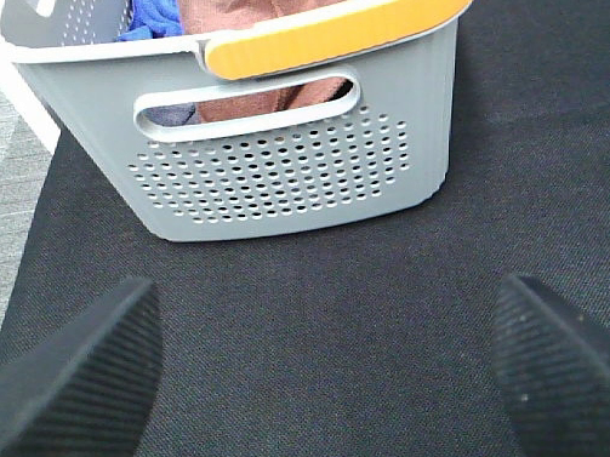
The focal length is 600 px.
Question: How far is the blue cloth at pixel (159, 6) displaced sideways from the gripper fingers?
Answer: Left by 131 mm

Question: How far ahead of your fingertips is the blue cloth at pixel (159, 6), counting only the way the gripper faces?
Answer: 410 mm

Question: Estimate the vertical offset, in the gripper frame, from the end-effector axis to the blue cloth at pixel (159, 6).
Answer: Up by 17 mm

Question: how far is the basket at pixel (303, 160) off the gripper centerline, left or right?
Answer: Left by 10 mm

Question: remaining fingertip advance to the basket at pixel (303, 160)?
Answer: 237 mm

